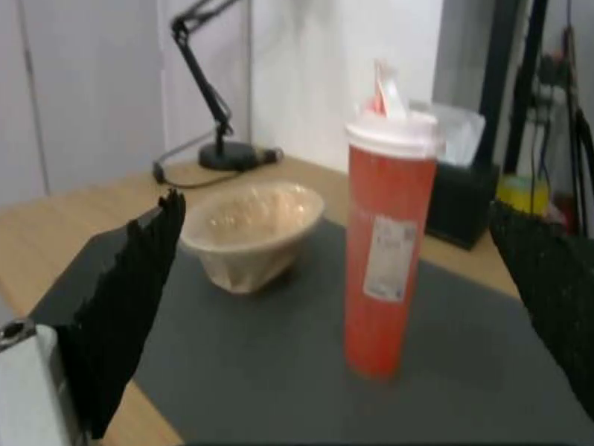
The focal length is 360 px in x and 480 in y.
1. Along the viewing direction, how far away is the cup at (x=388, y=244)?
I'd estimate 31.1 centimeters.
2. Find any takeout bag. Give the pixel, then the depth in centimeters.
I can't find the takeout bag in this picture.
